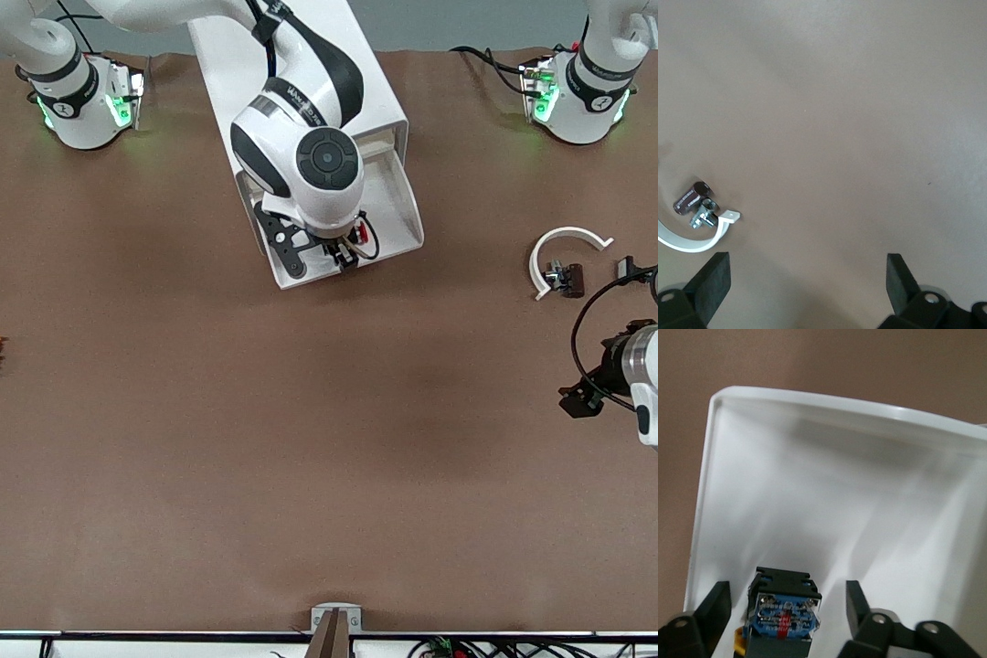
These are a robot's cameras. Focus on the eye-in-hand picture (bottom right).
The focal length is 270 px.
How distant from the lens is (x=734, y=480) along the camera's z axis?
0.482 feet

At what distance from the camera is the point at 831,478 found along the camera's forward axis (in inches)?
6.57

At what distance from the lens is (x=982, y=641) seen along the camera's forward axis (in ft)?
0.597

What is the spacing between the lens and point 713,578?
151mm

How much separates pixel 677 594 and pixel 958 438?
306 millimetres

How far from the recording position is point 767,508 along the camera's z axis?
15.7cm

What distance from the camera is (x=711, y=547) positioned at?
0.147m

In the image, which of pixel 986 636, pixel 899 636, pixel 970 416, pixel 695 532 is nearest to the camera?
pixel 899 636

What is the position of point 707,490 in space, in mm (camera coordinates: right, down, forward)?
(-63, -2, 141)

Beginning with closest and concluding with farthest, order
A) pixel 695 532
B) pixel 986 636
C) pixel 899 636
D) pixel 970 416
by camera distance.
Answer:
pixel 899 636
pixel 695 532
pixel 986 636
pixel 970 416

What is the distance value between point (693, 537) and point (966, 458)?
0.175 metres

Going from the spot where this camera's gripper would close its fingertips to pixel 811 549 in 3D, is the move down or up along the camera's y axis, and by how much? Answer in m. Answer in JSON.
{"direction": "up", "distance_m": 0.025}

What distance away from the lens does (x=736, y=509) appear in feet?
0.493

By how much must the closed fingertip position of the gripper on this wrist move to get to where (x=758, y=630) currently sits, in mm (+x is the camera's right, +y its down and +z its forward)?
(-10, 6, -37)

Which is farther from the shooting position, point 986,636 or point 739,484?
point 986,636

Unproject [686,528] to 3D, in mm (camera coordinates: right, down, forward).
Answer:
(-143, 37, 271)

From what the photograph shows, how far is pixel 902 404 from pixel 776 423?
214mm

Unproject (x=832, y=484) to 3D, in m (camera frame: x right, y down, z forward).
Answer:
(0.006, -0.006, 0.168)

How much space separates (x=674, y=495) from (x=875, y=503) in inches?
8.03

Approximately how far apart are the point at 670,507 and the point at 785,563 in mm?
167

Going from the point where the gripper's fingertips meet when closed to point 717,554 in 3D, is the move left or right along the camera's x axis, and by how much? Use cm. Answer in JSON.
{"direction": "left", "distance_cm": 4.0}

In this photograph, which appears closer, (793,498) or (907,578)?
(793,498)

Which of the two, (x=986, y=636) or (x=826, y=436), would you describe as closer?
(x=826, y=436)

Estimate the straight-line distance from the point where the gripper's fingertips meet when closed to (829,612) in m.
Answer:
0.039

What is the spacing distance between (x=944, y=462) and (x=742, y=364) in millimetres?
206

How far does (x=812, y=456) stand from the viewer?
16.0 centimetres

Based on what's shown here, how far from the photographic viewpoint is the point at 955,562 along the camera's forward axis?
19.3 cm
